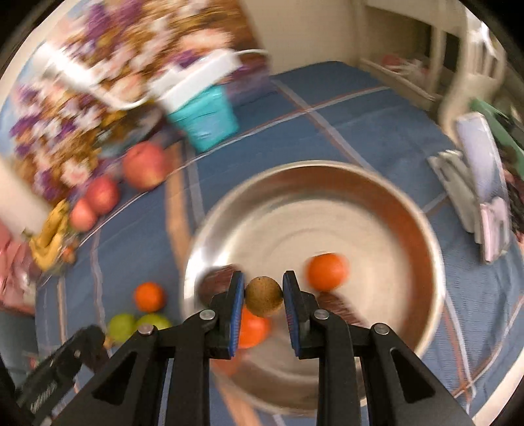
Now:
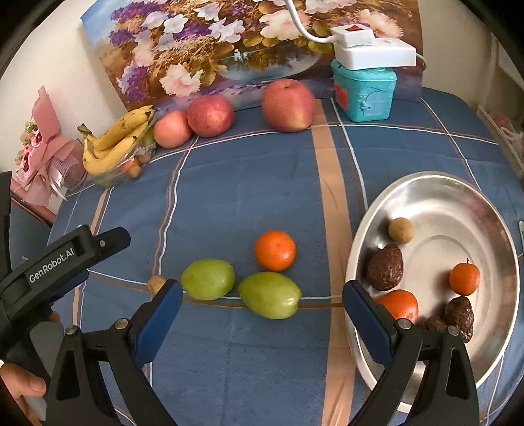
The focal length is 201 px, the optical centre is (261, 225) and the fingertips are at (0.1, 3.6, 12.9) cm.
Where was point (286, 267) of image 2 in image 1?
[159, 307]
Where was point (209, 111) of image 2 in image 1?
[98, 194]
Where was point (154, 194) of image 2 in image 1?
[87, 273]
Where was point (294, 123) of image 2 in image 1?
[148, 182]
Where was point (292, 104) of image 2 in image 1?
[143, 167]
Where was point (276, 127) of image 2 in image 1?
[143, 190]
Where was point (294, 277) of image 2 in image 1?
[169, 312]
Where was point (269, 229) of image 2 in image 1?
[143, 282]
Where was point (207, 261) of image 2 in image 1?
[119, 315]
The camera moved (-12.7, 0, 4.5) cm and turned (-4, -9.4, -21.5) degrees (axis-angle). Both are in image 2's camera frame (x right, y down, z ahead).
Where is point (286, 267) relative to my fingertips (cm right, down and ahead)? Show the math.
In image 1: (159, 307)
Lens distortion: too large to triangulate
Depth ≈ 16.7 cm
Right of the camera = (x − centre x) × depth ÷ focal length = (286 − 261) × 16.7 ÷ 201 = 2.1 cm
Down from the camera = (y − centre y) × depth ÷ focal length = (267 − 225) × 16.7 ÷ 201 = 3.5 cm
From the fingertips = (right, down, depth) − fingertips = (2.1, 3.5, 16.7) − (0.1, 3.6, 12.9) = (2.0, -0.1, 3.8) cm
Between the fingers? no
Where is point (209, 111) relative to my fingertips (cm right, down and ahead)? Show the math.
In image 1: (98, 194)
Lens distortion: too large to triangulate
Depth ≈ 25.7 cm
Right of the camera ≈ -7.7 cm
Down from the camera ≈ -16.7 cm
From the fingertips = (right, down, depth) − fingertips = (-7.7, -16.7, 25.7) − (0.1, 3.6, 12.9) = (-7.8, -20.3, 12.8) cm
Between the fingers? no
